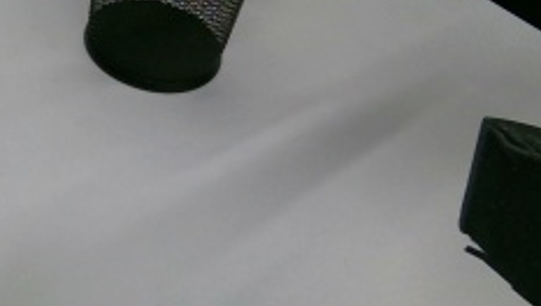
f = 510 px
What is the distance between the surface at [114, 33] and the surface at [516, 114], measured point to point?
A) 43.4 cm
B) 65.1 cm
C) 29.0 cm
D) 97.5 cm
C
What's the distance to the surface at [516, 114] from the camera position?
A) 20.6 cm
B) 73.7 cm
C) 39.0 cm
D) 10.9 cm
C
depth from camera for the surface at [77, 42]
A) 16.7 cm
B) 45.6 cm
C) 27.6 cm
C
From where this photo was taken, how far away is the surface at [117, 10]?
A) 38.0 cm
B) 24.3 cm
B
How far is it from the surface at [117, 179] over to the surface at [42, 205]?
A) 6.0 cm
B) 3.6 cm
B
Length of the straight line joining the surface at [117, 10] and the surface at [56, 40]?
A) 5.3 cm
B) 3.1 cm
A
